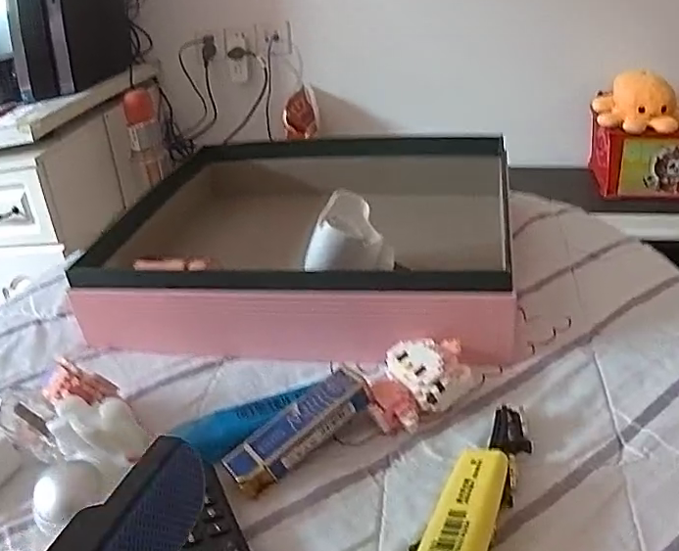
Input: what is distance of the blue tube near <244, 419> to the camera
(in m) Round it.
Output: approx. 0.30 m
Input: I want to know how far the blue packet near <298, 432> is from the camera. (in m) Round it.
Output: approx. 0.28 m
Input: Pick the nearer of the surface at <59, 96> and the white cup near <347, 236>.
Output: the white cup near <347, 236>
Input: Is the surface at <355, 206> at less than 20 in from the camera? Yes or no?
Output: yes
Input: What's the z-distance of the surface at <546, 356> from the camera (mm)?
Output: approx. 325 mm
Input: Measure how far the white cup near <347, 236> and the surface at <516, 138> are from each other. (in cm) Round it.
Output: approx. 118 cm
